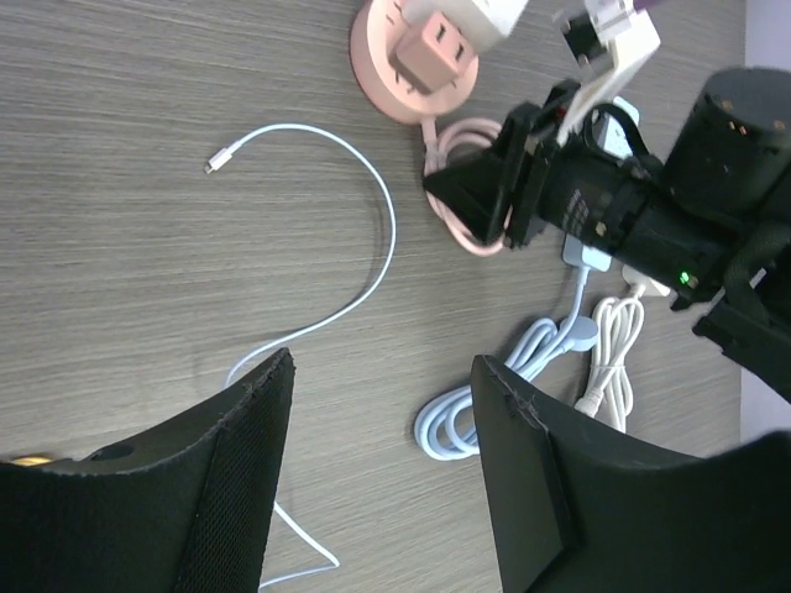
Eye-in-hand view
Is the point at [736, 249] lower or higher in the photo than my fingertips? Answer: higher
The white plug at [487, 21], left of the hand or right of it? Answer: right
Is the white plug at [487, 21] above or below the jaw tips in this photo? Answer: above
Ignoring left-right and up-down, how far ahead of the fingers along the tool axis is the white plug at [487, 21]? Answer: 24.8 cm
